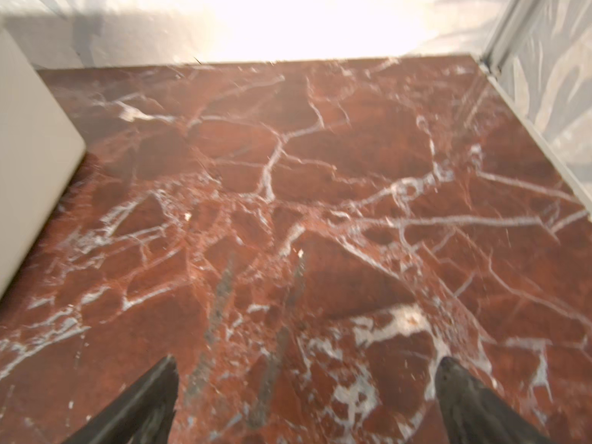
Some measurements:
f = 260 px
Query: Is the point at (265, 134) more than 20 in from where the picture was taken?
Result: no
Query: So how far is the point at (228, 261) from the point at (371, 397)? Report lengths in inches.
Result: 5.0 in
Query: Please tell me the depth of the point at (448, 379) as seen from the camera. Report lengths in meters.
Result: 0.084 m
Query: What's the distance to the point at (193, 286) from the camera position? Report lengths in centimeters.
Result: 18.8 cm
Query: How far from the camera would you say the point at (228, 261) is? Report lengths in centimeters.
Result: 19.7 cm
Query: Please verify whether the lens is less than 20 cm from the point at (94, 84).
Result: no
